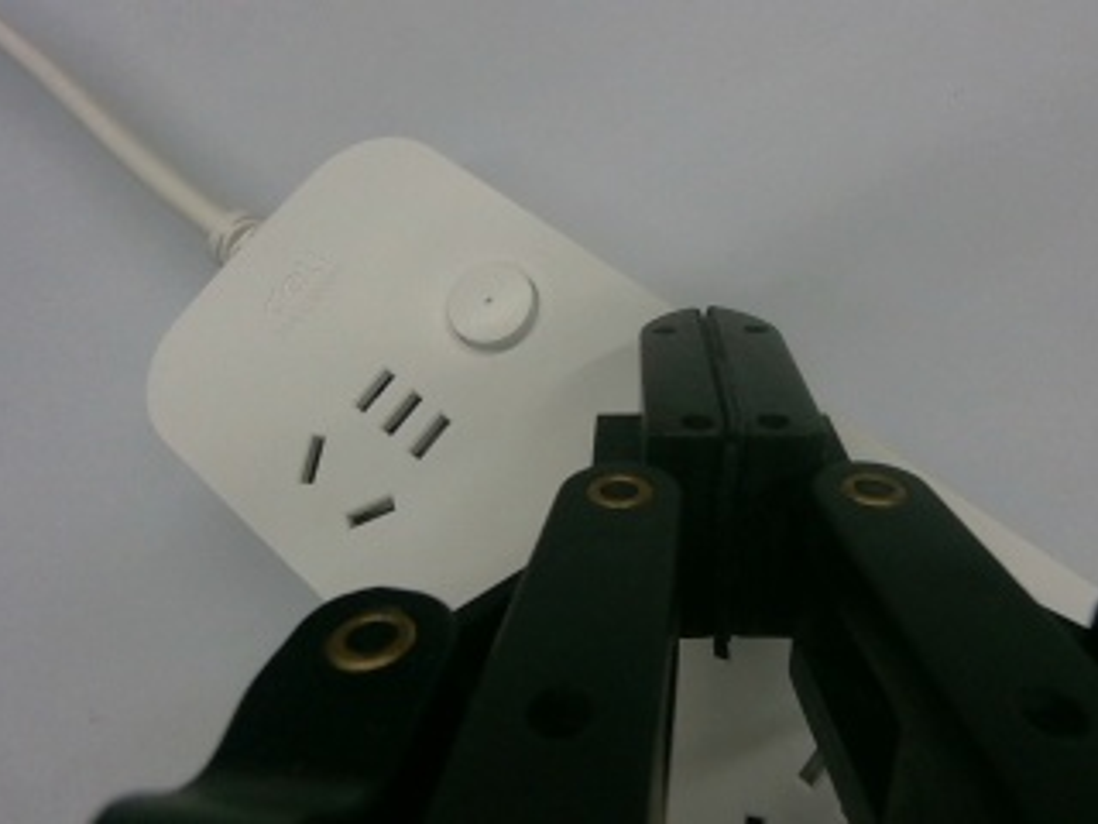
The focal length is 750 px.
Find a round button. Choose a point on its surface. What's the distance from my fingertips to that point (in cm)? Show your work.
Where the fingertips would meet: pixel (718, 425), depth ≈ 11.2 cm
Round button: pixel (492, 296), depth ≈ 11.8 cm
Ahead = object depth - fingertip depth = 11.8 - 11.2 = 0.6 cm
Right of the fingertips ≈ -3.5 cm
Down from the fingertips ≈ -2.0 cm
Distance = √(ahead² + right² + down²) = √(0.6² + (-3.5)² + (-2.0)²) = 4.1 cm
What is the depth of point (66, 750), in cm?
13.9
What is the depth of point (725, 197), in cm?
15.8
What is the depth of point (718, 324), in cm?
10.8
